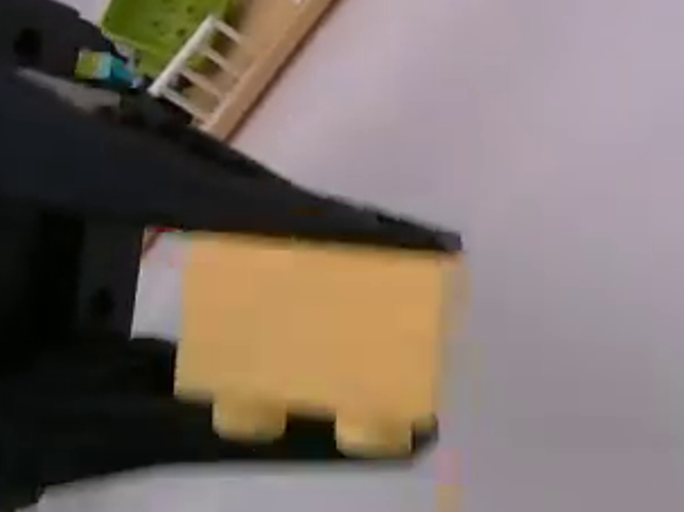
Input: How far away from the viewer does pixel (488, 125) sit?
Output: 32.6 centimeters
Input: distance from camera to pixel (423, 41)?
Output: 37.6 centimeters
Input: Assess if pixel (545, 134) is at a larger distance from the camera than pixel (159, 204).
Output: Yes
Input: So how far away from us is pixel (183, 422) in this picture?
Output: 12.4 centimeters
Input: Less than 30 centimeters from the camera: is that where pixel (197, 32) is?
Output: No
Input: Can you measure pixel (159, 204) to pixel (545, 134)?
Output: 20.7 centimeters
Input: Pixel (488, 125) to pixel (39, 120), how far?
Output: 22.8 centimeters
